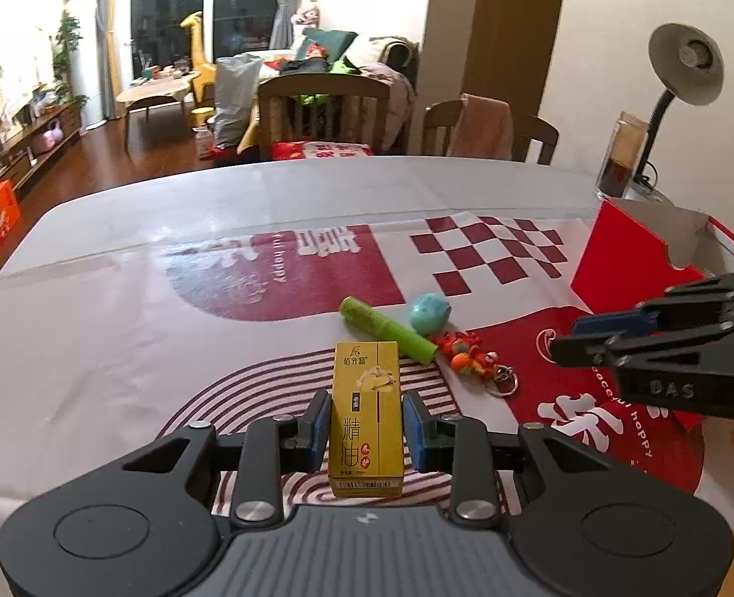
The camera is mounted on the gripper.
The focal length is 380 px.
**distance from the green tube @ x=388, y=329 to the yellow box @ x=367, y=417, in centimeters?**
~13.5 centimeters

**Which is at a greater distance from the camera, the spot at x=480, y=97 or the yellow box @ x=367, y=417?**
the spot at x=480, y=97

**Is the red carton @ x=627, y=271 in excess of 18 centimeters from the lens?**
yes

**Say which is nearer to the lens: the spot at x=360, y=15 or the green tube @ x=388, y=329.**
the green tube @ x=388, y=329

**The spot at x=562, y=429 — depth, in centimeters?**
~22.4 centimeters

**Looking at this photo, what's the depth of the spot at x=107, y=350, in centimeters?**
~24.6 centimeters

